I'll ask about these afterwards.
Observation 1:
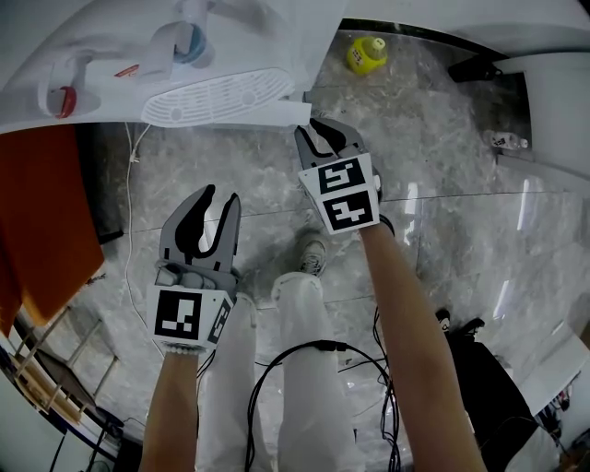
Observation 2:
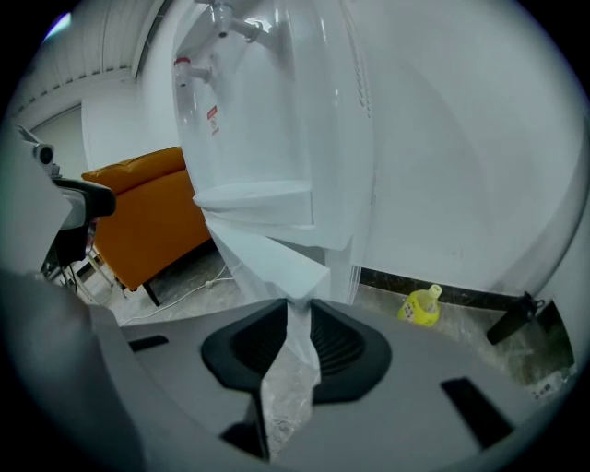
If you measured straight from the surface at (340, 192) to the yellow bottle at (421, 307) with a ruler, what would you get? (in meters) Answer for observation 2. 0.384 m or so.
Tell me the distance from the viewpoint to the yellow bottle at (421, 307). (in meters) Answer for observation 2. Roughly 0.258 m.
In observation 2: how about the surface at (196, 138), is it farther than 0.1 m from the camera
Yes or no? yes
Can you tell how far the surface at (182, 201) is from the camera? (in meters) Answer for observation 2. It's 0.549 m away.
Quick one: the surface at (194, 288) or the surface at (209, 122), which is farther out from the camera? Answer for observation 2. It would be the surface at (194, 288).
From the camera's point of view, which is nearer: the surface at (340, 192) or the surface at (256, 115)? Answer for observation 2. It looks like the surface at (340, 192) is nearer.
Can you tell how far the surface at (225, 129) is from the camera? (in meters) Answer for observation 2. Roughly 0.156 m from the viewpoint.
